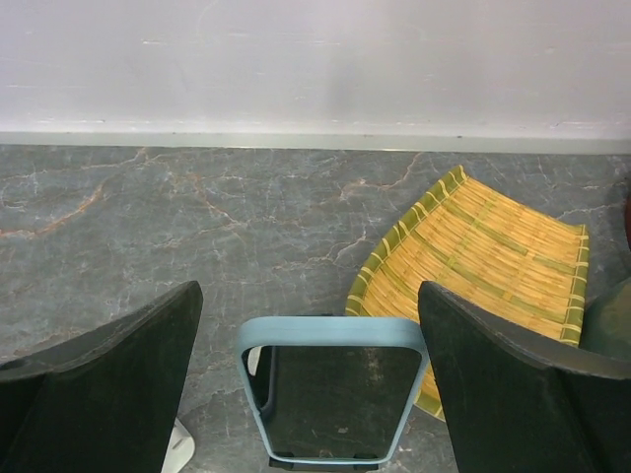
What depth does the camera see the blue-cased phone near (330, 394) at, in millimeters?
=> Maybe 167 millimeters.
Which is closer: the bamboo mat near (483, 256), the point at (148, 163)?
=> The bamboo mat near (483, 256), by the look of it.
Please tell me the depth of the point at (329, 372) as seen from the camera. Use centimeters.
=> It's 15.2 centimeters away.
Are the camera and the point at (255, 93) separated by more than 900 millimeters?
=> No
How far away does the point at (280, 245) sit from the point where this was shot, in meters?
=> Roughly 0.367 meters from the viewpoint.
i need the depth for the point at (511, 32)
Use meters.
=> 0.335 meters from the camera.
